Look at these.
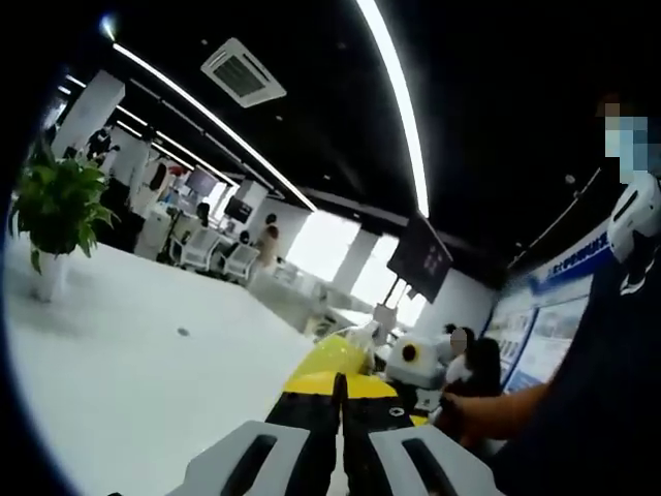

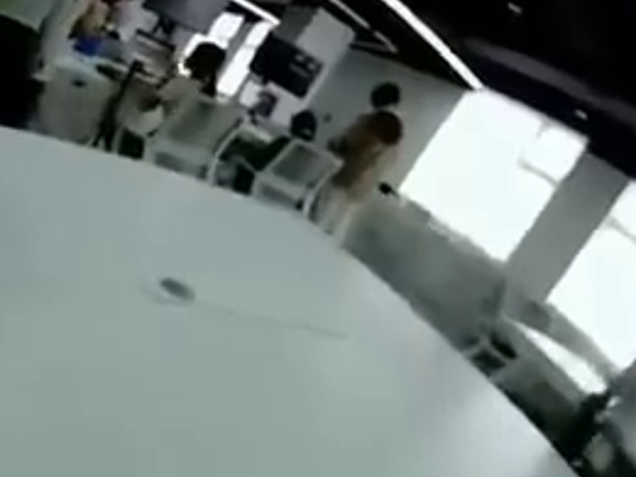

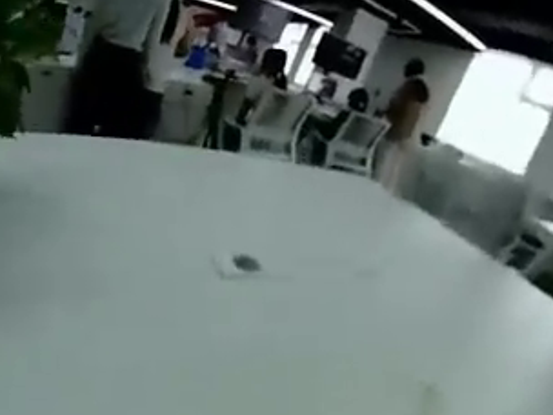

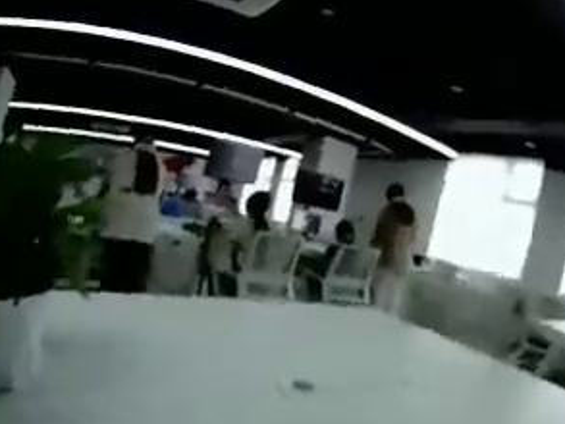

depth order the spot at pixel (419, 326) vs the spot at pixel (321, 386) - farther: The spot at pixel (419, 326)
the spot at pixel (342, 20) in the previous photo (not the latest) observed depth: 5.85 m
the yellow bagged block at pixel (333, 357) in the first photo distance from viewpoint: 0.12 m
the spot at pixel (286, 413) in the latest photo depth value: 0.51 m
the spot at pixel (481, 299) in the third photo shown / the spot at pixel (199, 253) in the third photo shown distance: 0.48 m
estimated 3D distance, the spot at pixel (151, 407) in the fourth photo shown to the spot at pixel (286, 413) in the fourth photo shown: 0.19 m
